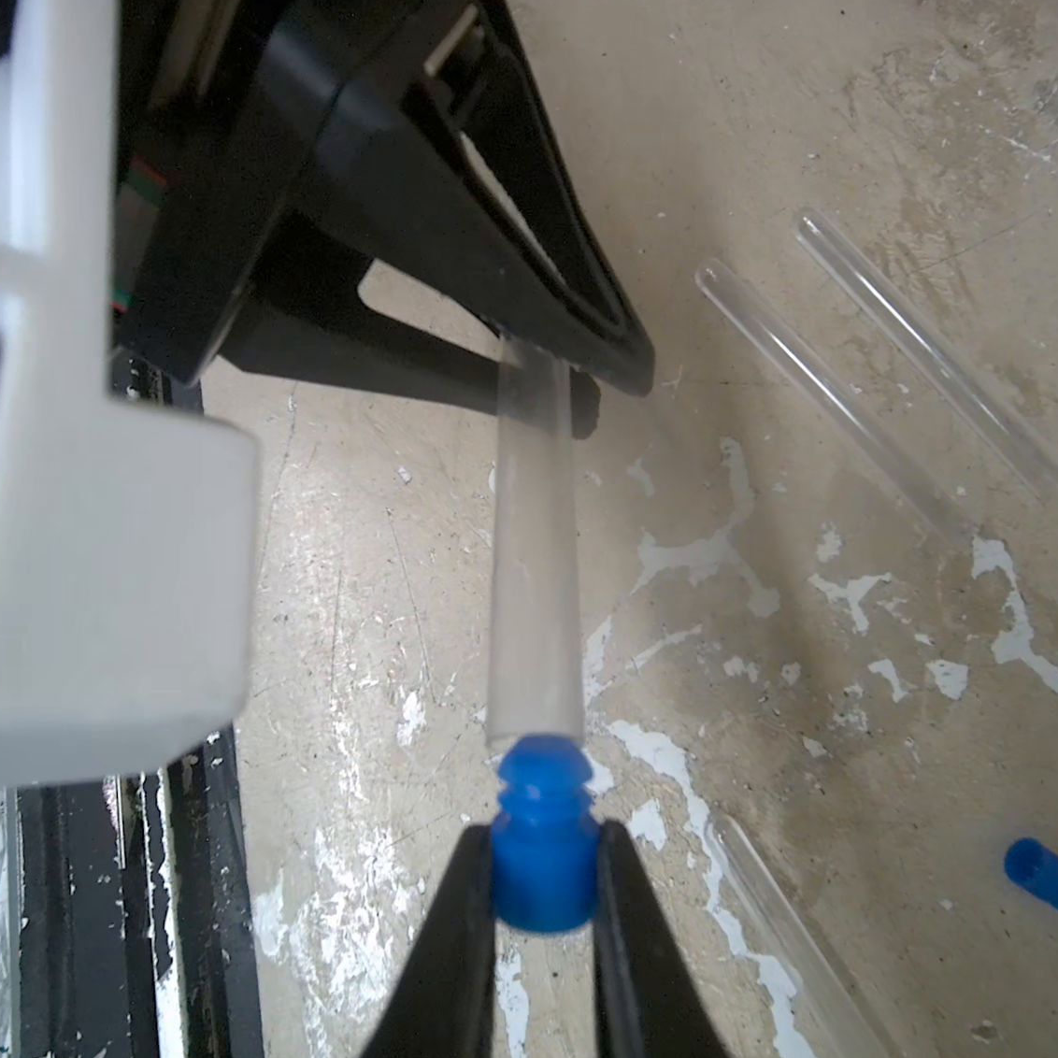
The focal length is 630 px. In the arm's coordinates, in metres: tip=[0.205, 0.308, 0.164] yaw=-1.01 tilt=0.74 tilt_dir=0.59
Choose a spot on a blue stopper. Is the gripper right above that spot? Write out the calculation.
Blue stopper: at (541, 859)
Spot straight below the gripper: (540, 862)
Gap right in the image: about 0.000 m
Gap up in the image: about 0.004 m
Image right, in the arm's axes = (cos(yaw), sin(yaw)) = (cos(-1.01), sin(-1.01)) = (0.532, -0.847)
Image up, in the arm's axes = (-sin(yaw), cos(yaw)) = (0.847, 0.532)
Move = gap right * image right + gap up * image up = 0.000 * (0.532, -0.847) + 0.004 * (0.847, 0.532) = (0.003, 0.002) m
Goal = tip + move = (0.205, 0.308) + (0.003, 0.002) = (0.208, 0.310) m
Distance to move = sqrt(0.003^2 + 0.002^2) = 0.004 m
Lined up (within 0.02 m)? 0.004 < 0.02, so yes
